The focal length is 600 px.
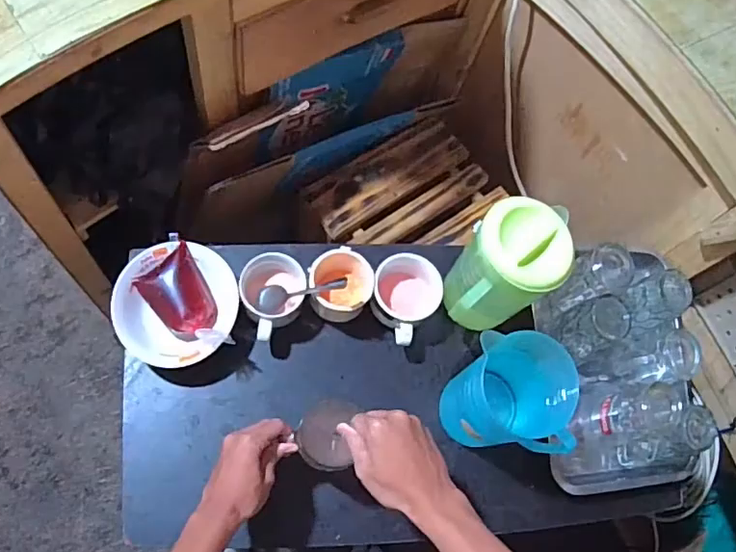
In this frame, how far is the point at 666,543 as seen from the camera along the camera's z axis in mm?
1236

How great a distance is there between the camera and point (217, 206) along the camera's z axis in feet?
2.87

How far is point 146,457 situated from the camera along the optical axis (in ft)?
2.20

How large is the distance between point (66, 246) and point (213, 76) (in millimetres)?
341

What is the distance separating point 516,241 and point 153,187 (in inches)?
19.92

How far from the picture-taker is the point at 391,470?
0.52 meters

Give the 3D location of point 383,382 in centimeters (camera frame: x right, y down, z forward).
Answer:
(2.1, 13.9, 76.7)

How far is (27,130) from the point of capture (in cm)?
64.6

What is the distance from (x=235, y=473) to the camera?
0.56m

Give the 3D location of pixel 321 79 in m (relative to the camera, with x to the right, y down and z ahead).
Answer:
(-0.065, -0.307, 0.886)

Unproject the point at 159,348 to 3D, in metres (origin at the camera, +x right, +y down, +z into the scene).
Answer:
(-0.254, 0.086, 0.690)

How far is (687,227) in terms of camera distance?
2.635 feet

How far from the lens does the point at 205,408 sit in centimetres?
70.9

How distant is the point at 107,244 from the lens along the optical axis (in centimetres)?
85.8
